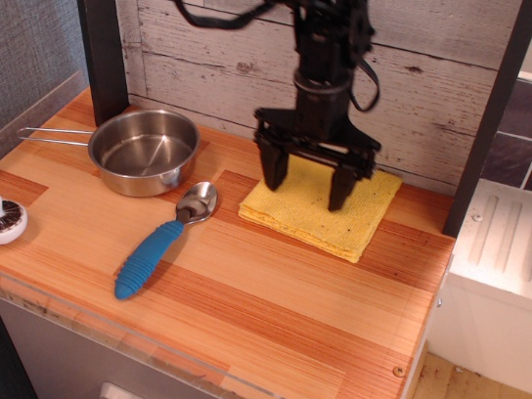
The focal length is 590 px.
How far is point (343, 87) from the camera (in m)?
0.413
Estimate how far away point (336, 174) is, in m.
0.456
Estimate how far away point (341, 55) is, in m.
0.397
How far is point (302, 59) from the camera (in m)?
0.408
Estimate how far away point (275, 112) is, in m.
0.469
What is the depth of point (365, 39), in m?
0.401
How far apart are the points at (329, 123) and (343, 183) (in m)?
0.051
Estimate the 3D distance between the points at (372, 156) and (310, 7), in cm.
14.0
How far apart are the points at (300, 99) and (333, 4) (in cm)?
9.7
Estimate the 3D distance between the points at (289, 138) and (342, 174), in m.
0.054
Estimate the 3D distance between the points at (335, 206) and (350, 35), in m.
0.147
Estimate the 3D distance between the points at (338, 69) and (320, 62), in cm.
1.4
